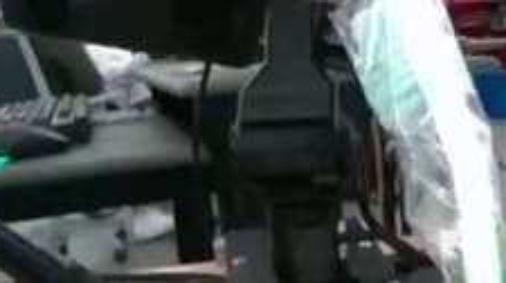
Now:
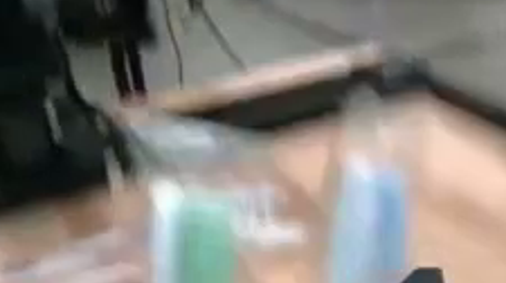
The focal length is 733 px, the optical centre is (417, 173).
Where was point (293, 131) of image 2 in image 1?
out of view
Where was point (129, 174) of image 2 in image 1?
out of view
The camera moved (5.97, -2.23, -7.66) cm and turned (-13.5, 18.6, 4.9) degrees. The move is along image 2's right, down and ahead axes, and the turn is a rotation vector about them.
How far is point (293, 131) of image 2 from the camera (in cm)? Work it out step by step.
In image 1: out of view, so can't triangulate
Depth by eye: about 68.4 cm
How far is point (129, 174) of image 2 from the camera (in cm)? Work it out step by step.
In image 1: out of view, so can't triangulate
Depth by eye: about 60.3 cm
